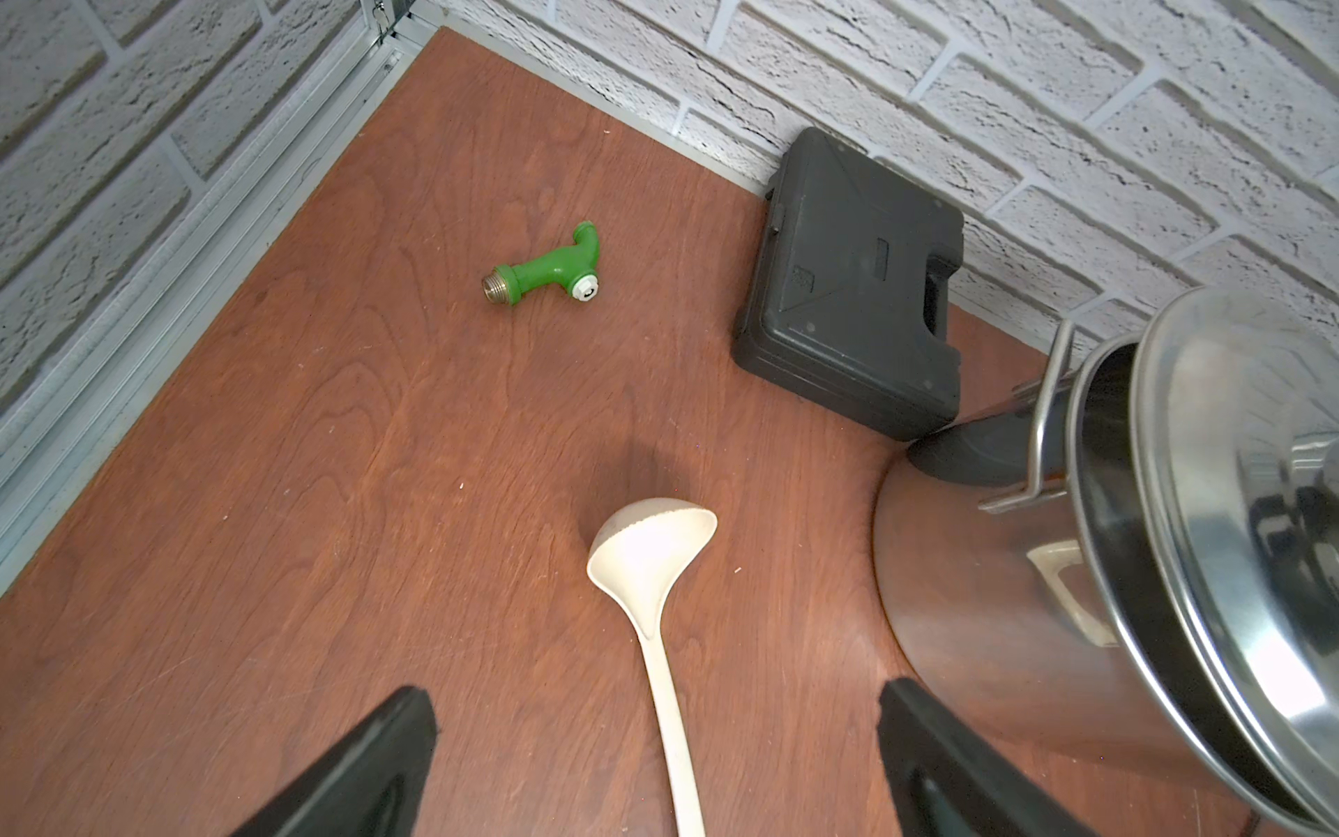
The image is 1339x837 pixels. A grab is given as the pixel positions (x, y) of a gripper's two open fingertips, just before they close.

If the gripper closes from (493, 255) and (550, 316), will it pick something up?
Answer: Yes

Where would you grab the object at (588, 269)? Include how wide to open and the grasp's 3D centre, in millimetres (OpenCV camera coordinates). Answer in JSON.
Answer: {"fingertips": [[489, 270], [604, 295]], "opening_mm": 90, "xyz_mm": [-88, -110, 373]}

